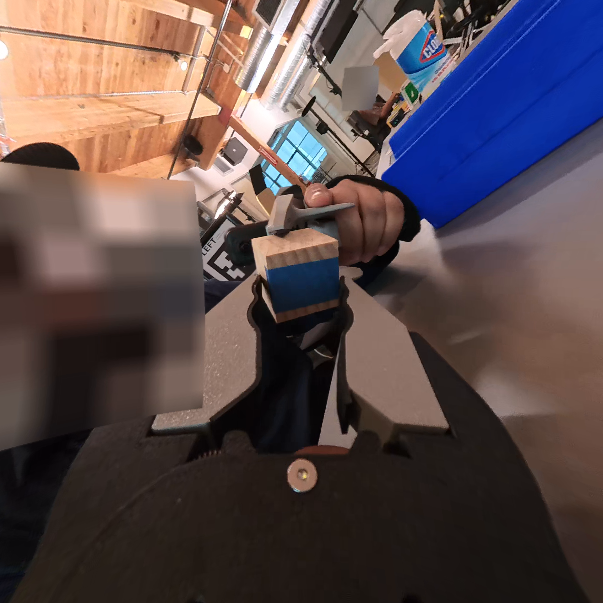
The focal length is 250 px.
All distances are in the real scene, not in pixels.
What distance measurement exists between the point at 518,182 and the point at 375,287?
0.181m

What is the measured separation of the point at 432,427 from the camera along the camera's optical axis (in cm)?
6.2

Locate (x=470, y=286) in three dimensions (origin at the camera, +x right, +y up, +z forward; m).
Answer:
(0.143, 0.012, 0.213)

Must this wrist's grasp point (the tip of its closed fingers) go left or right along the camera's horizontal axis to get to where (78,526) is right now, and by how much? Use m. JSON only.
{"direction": "left", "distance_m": 0.040}

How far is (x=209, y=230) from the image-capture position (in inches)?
35.94

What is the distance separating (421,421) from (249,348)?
0.054 m

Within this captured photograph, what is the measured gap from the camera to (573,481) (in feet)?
0.336

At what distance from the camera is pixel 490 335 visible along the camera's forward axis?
171 millimetres

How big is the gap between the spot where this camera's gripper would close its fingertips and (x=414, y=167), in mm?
210

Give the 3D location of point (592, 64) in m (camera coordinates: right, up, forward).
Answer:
(0.229, 0.187, 0.199)

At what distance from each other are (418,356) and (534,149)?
0.293m

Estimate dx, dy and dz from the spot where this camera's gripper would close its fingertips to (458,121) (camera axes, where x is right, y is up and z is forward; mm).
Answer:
(146, 154, 83)

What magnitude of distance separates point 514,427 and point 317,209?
0.557 ft

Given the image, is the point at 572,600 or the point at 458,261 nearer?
the point at 572,600

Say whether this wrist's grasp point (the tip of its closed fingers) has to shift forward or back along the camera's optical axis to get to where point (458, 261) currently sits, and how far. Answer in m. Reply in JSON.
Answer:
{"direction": "forward", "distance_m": 0.096}

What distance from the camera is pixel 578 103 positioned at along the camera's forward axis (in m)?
0.215

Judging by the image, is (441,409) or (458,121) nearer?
(441,409)

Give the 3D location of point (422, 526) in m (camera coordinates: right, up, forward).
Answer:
(0.021, -0.039, 0.043)

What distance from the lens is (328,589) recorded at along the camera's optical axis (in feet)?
0.122

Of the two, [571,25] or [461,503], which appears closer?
[461,503]

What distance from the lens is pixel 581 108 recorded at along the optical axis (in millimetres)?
217

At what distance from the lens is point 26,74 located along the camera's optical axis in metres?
2.291

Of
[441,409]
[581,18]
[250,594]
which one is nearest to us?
[250,594]

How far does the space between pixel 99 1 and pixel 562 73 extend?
156.53 inches

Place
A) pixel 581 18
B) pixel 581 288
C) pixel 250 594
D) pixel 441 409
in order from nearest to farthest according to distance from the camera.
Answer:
1. pixel 250 594
2. pixel 441 409
3. pixel 581 288
4. pixel 581 18

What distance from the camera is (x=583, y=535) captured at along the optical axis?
92 mm

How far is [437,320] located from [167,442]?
0.719 feet
